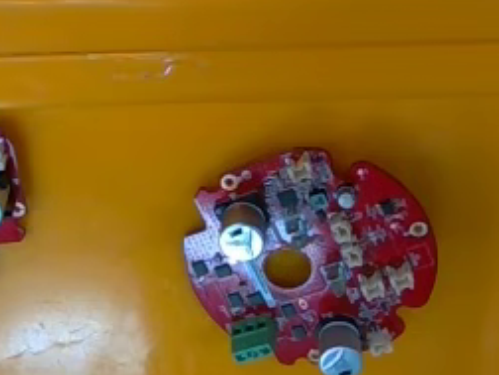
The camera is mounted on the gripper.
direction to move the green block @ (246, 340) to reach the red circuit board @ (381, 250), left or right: right
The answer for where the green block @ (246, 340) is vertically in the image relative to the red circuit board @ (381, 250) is down.
